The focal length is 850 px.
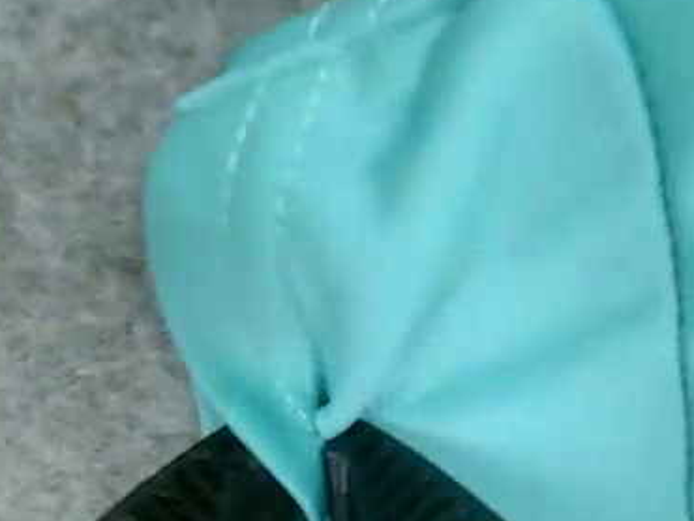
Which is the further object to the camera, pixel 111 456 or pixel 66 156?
pixel 111 456

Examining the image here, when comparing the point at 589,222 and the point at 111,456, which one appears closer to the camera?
the point at 589,222

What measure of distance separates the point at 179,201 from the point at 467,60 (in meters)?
0.038

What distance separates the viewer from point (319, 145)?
9.9 centimetres

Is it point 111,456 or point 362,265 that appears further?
point 111,456

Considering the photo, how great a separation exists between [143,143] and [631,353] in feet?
0.215

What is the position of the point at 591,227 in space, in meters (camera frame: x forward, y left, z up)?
(0.101, -0.029, 0.004)

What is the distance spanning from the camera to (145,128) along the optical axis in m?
0.103

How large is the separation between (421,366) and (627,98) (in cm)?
4.1

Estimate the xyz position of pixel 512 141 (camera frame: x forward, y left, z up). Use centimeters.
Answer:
(9.7, -1.9, 1.3)

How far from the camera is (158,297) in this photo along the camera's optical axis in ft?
0.360

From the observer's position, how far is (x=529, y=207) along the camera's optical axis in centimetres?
10.0

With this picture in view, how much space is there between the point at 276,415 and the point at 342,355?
1.2 cm

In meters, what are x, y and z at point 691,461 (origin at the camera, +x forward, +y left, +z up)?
(0.111, -0.046, -0.027)

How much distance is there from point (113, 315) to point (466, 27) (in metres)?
0.059

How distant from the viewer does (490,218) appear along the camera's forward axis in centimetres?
10.1

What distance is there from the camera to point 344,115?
0.098 meters

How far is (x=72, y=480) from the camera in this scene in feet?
0.420

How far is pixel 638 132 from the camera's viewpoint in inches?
3.76

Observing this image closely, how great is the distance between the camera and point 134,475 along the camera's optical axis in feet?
0.415
